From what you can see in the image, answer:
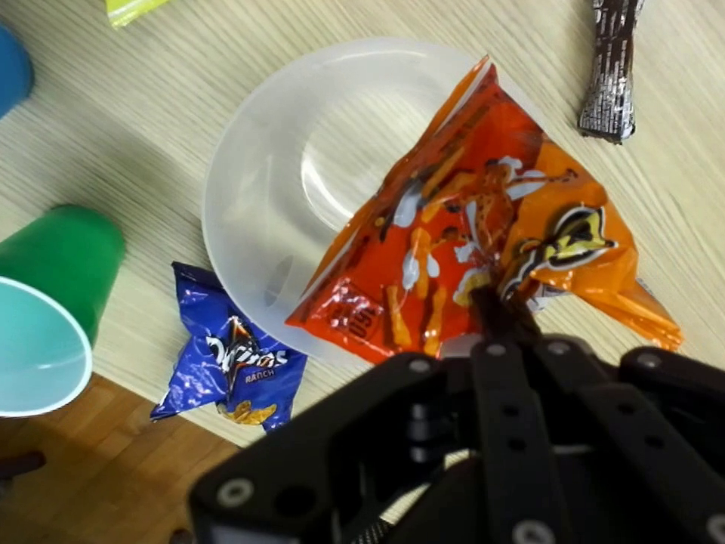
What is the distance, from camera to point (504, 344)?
0.399 feet

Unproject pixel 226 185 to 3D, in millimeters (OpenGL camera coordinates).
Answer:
(-74, 48, -309)

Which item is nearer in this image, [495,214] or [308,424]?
[308,424]

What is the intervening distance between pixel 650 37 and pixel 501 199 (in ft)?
0.88

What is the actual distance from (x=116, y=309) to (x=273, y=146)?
0.598 feet

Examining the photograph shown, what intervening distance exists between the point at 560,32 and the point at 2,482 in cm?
177.5

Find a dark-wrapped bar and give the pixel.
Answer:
[610, 83]

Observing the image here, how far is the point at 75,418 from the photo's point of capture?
4.771ft

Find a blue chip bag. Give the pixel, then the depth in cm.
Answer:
(233, 355), 38.5 cm

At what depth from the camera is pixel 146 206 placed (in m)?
0.39

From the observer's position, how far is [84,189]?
1.238ft

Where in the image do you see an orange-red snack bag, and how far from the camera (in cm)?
(452, 234), 16.4 cm

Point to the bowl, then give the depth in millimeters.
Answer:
[240, 174], 323 millimeters

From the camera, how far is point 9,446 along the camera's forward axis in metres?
1.49

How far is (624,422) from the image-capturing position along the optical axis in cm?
8.9

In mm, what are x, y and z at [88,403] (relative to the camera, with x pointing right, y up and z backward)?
(-683, -330, -1432)

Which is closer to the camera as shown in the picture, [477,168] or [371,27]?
[477,168]

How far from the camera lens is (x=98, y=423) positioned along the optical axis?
4.819 ft

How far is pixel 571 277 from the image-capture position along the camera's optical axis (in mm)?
152

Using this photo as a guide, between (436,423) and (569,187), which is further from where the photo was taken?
(569,187)

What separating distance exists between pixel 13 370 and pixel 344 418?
1.009 feet
